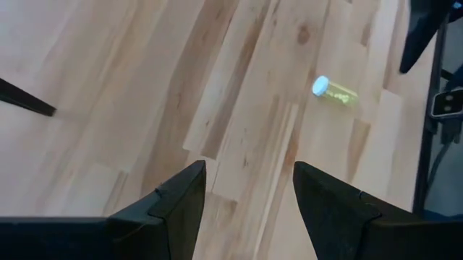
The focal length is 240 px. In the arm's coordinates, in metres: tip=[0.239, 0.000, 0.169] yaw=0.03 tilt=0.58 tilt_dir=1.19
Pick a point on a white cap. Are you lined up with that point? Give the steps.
White cap: at (322, 82)
Going straight down, the gripper lands at: (203, 173)
Error right in the picture: about 0.160 m
Error up in the picture: about 0.124 m
Picture right, in the arm's axes = (cos(yaw), sin(yaw)) = (cos(0.03), sin(0.03)) = (1.000, 0.030)
Picture up, in the arm's axes = (-sin(yaw), cos(yaw)) = (-0.030, 1.000)
Move = error right * picture right + error up * picture up = 0.160 * (1.000, 0.030) + 0.124 * (-0.030, 1.000) = (0.156, 0.129) m
Target = tip + move = (0.239, 0.000) + (0.156, 0.129) = (0.395, 0.129) m
Length of the move = sqrt(0.156^2 + 0.129^2) = 0.202 m
Lined up (within 0.02 m)? 0.202 >= 0.02, so no
